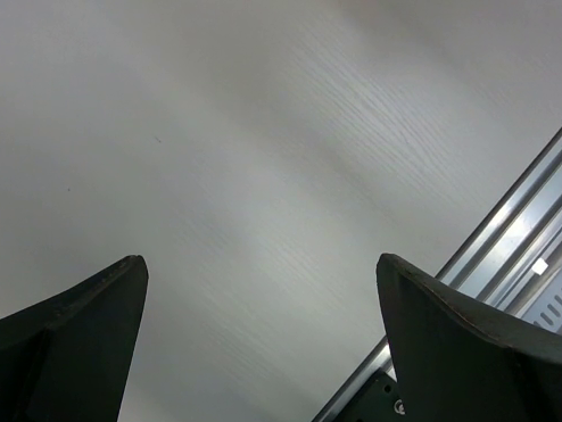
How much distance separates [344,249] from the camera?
1.342 feet

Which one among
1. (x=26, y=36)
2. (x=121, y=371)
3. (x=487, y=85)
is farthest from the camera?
(x=487, y=85)

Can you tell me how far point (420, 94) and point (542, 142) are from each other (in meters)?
0.13

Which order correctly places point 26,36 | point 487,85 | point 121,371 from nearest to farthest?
point 121,371 < point 26,36 < point 487,85

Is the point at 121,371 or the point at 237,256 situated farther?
the point at 237,256

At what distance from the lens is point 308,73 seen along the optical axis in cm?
39.4

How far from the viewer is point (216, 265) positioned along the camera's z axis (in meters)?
0.39

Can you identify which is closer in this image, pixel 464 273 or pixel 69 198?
pixel 69 198

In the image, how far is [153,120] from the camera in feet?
1.23

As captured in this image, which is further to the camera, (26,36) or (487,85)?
(487,85)

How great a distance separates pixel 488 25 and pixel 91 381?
1.478ft

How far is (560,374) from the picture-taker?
5.8 cm

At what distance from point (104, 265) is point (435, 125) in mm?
323

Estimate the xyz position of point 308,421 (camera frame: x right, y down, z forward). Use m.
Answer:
(0.026, 0.196, 0.413)

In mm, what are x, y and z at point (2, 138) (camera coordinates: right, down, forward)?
(-231, -60, 353)

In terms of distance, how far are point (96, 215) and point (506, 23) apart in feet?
1.36

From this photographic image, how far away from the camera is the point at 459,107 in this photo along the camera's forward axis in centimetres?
42.0

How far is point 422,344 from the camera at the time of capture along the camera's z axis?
10.8 cm

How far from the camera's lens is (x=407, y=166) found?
415 mm

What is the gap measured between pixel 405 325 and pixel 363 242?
0.29 m

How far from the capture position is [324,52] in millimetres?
395

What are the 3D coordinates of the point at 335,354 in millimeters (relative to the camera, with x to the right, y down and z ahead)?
(50, 133, 414)

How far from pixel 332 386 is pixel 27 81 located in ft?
1.24
